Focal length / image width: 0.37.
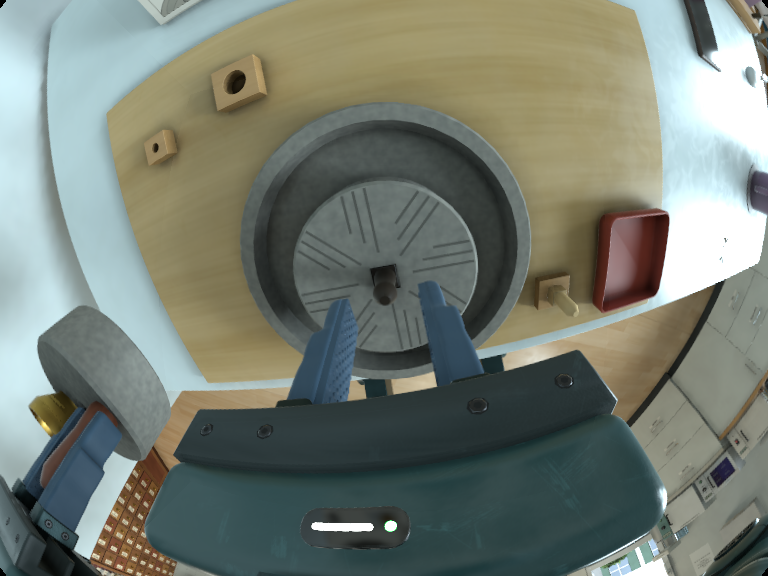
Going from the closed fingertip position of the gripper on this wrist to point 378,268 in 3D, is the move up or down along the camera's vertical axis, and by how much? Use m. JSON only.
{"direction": "up", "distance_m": 0.022}

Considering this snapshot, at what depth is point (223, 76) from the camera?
0.541 feet

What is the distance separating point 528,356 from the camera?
4.193 feet

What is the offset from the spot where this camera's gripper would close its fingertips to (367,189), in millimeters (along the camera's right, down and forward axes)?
(-11, -68, 8)

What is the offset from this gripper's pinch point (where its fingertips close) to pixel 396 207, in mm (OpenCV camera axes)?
(6, -58, 13)

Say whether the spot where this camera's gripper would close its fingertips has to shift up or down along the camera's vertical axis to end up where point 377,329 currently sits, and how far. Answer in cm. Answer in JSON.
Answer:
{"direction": "down", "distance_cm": 2.0}

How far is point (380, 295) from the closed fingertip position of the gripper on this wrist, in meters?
0.008

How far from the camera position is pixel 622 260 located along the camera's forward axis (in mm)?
246

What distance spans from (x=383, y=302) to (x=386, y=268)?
3.2 cm

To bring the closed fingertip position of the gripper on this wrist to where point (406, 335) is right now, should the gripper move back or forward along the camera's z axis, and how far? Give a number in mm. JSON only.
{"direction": "forward", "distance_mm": 52}

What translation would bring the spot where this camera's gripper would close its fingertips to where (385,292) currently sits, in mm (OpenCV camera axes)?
(-1, -7, 5)

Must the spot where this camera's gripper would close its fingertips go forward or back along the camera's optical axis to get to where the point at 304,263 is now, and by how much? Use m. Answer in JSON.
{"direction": "forward", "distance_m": 0.028}

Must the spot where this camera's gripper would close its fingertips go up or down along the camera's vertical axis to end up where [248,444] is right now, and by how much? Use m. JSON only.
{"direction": "down", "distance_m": 0.028}

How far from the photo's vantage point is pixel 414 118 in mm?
163

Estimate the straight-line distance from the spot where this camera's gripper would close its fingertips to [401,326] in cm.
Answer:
5.3

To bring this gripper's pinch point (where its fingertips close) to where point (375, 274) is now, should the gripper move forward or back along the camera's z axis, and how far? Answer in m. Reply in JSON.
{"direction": "forward", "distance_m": 0.030}

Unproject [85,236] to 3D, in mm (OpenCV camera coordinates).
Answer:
(-431, -74, 246)

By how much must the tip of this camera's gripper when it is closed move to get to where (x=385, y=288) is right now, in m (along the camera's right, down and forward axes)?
(-0.001, -0.010, 0.006)
